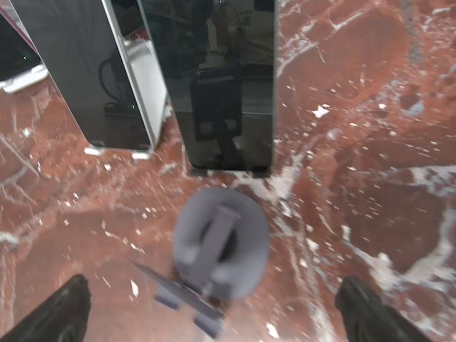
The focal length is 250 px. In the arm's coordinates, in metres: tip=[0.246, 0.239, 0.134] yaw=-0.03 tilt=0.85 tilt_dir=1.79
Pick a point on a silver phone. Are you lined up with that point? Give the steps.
Silver phone: at (79, 50)
Going straight down, the gripper lands at: (247, 262)
Error right in the picture ≈ -0.101 m
Error up in the picture ≈ 0.136 m
Picture right, in the arm's axes = (cos(yaw), sin(yaw)) = (cos(-0.03), sin(-0.03)) = (1.000, -0.030)
Picture up, in the arm's axes = (-sin(yaw), cos(yaw)) = (0.030, 1.000)
Move = error right × picture right + error up × picture up = -0.101 × (1.000, -0.030) + 0.136 × (0.030, 1.000) = (-0.097, 0.139) m
Target = tip + move = (0.246, 0.239) + (-0.097, 0.139) = (0.149, 0.378) m
Distance to move = √((-0.097)² + 0.139²) = 0.169 m
Lined up (within 0.02 m)? 0.169 ≥ 0.02, so no
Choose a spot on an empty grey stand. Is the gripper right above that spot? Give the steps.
Empty grey stand: at (220, 243)
Going straight down, the gripper lands at: (247, 262)
Error right in the picture ≈ -0.018 m
Error up in the picture ≈ 0.013 m
Picture right, in the arm's axes = (cos(yaw), sin(yaw)) = (cos(-0.03), sin(-0.03)) = (1.000, -0.030)
Picture up, in the arm's axes = (-sin(yaw), cos(yaw)) = (0.030, 1.000)
Move = error right × picture right + error up × picture up = -0.018 × (1.000, -0.030) + 0.013 × (0.030, 1.000) = (-0.018, 0.014) m
Target = tip + move = (0.246, 0.239) + (-0.018, 0.014) = (0.228, 0.253) m
Distance to move = √((-0.018)² + 0.014²) = 0.023 m
Lined up (within 0.02 m)? 0.023 ≥ 0.02, so no
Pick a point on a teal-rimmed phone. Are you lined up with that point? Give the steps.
Teal-rimmed phone: at (222, 66)
Going straight down, the gripper lands at: (247, 262)
Error right in the picture ≈ 0.003 m
Error up in the picture ≈ 0.106 m
Picture right, in the arm's axes = (cos(yaw), sin(yaw)) = (cos(-0.03), sin(-0.03)) = (1.000, -0.030)
Picture up, in the arm's axes = (-sin(yaw), cos(yaw)) = (0.030, 1.000)
Move = error right × picture right + error up × picture up = 0.003 × (1.000, -0.030) + 0.106 × (0.030, 1.000) = (0.006, 0.106) m
Target = tip + move = (0.246, 0.239) + (0.006, 0.106) = (0.252, 0.345) m
Distance to move = √(0.006² + 0.106²) = 0.106 m
Lined up (within 0.02 m)? 0.106 ≥ 0.02, so no
